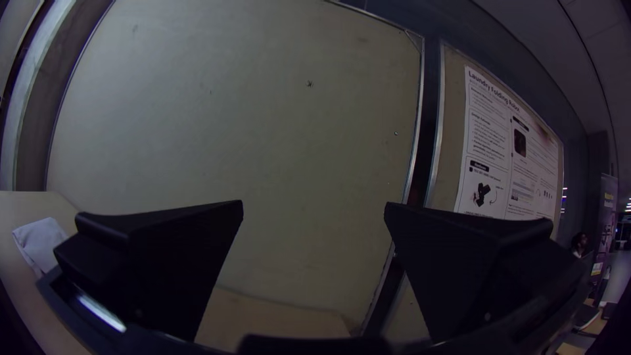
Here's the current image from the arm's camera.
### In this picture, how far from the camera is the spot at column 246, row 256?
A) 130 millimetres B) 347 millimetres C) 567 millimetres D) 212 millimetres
C)

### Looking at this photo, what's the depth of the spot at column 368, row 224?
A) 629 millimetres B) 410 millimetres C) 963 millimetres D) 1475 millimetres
A)

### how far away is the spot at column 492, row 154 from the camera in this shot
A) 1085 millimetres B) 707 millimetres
B)

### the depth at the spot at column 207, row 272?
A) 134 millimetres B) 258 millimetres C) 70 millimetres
C)

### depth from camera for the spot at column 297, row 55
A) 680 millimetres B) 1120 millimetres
A)

